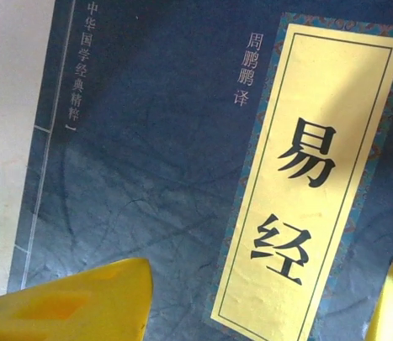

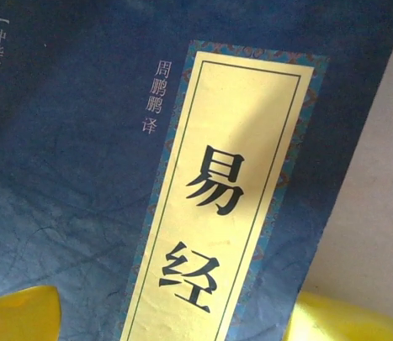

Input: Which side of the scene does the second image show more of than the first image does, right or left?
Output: right
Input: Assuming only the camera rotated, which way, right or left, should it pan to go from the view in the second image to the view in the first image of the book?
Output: left
